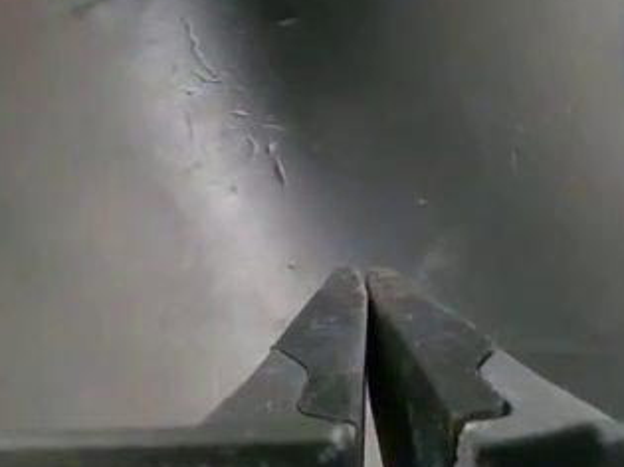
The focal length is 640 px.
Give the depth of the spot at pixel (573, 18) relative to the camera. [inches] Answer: About 10.4 in.
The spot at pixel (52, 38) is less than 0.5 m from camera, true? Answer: Yep.
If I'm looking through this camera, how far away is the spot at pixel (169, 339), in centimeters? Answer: About 22.0 cm.
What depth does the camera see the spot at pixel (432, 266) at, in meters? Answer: About 0.218 m.
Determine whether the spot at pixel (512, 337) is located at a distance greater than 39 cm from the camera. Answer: Nope.
